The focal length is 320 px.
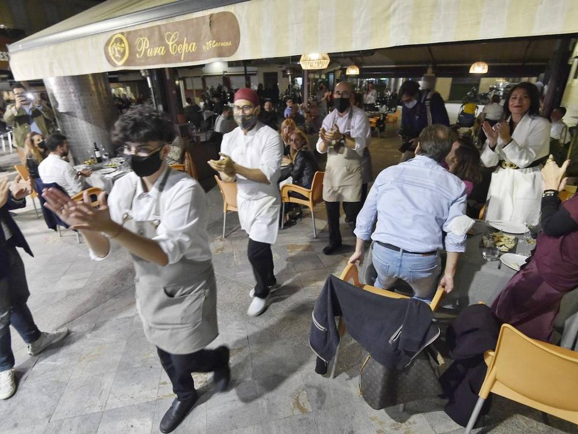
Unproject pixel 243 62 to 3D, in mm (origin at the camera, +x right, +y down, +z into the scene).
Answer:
(-2111, -7193, 14745)

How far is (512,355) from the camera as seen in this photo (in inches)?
62.1

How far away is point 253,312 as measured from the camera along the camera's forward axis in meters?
3.10

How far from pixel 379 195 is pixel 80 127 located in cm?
641

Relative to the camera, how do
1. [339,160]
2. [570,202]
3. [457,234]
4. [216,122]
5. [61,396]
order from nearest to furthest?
[570,202] < [457,234] < [61,396] < [339,160] < [216,122]

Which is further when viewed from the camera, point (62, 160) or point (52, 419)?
point (62, 160)

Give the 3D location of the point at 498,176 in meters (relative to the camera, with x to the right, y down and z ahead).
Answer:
(1.98, -0.38, 2.96)

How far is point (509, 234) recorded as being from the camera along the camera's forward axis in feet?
8.14

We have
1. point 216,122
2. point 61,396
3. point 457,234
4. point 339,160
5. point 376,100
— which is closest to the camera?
point 457,234

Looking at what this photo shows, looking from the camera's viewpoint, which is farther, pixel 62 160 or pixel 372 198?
pixel 62 160

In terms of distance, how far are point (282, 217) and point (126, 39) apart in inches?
118

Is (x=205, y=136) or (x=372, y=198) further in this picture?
(x=205, y=136)

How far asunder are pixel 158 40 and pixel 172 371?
2452 millimetres

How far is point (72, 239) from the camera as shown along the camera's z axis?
193 inches

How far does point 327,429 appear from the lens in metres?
2.09

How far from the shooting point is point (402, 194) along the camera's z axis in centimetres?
208

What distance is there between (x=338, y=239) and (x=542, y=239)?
249 cm

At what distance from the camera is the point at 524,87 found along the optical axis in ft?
9.13

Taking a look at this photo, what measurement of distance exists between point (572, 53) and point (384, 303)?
11.1 metres

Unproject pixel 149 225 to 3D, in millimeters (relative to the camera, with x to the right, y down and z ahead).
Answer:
(-710, 41, 1629)

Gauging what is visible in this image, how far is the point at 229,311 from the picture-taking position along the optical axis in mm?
3207

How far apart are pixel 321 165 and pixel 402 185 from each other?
6.26m

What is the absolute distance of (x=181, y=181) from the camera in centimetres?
163
